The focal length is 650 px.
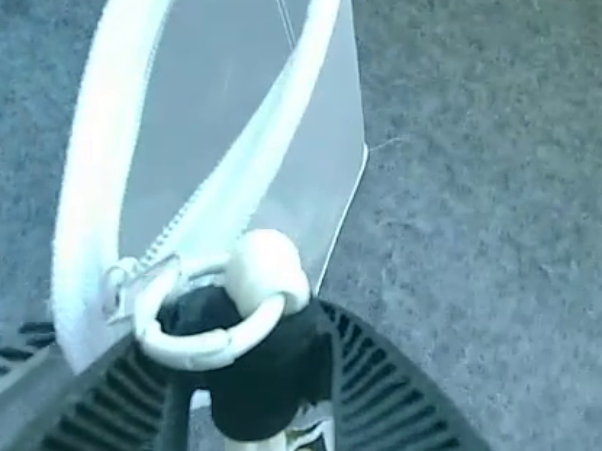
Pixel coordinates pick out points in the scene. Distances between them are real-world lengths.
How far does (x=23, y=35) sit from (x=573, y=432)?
0.34m

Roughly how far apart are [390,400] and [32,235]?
0.27m

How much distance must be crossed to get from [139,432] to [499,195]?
11.34 inches

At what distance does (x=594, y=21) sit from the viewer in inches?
14.50

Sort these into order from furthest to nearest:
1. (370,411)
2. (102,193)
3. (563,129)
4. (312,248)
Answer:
(563,129) → (312,248) → (102,193) → (370,411)

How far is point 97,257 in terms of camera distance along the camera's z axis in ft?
0.41

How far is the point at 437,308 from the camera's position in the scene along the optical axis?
12.94 inches

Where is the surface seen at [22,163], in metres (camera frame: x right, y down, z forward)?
(-0.141, -0.032, 0.330)

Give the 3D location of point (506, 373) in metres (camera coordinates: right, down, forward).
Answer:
(0.100, 0.072, 0.325)

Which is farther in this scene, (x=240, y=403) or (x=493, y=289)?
(x=493, y=289)

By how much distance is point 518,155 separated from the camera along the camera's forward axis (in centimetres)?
34.9

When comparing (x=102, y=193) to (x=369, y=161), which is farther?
(x=369, y=161)

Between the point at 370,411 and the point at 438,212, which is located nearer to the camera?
the point at 370,411

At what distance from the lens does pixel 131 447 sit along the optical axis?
8.5 centimetres

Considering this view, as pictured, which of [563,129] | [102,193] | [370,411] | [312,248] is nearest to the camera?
[370,411]

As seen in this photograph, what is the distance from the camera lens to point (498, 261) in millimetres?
336

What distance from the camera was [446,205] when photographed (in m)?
0.34

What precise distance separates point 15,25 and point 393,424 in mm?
330

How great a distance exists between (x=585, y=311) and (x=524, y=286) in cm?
3.2

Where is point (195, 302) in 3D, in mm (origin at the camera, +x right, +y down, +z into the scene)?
(-18, 13, 111)

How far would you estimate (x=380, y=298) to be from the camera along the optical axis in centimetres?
32.8

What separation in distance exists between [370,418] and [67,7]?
32.3cm

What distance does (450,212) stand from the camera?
0.34 m
